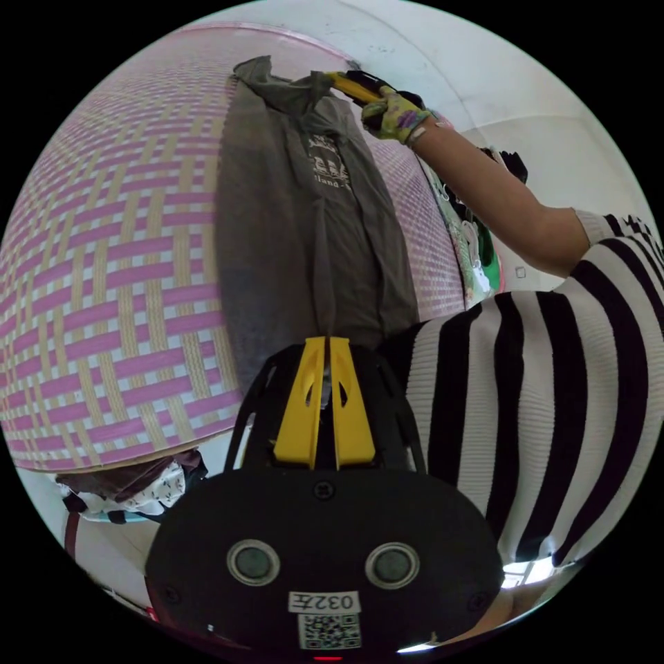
**what is distance of pixel (186,463) to the camera
A: 745 mm
B: 234 mm
C: 507 mm
D: 345 mm**
D

**what is distance of pixel (367,451) to the camera
A: 44 mm
B: 62 mm**
B

**what is distance of pixel (188,384) to the camera
A: 210 mm
B: 89 mm
C: 58 mm
D: 137 mm**
D

